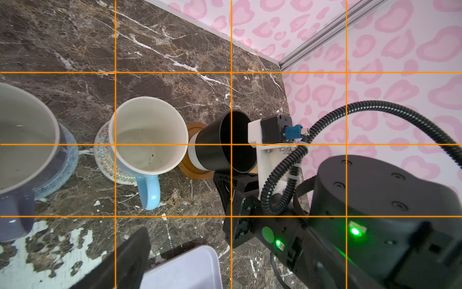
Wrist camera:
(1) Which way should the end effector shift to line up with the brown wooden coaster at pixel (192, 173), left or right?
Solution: left
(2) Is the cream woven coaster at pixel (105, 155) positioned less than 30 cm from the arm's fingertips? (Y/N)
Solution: Y
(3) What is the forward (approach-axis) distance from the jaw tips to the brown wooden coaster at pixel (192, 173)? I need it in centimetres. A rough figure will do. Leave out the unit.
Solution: 19
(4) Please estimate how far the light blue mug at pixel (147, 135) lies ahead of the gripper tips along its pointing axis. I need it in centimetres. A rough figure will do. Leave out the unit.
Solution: 19
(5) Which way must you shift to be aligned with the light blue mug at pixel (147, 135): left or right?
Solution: left
